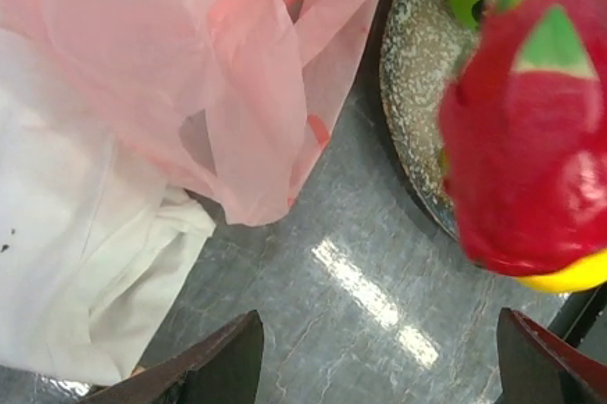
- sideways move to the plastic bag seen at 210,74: Left by 6.8 cm
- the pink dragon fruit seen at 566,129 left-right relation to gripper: Right
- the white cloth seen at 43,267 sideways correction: Left by 15.6 cm
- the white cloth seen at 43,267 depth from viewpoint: 25.0 cm
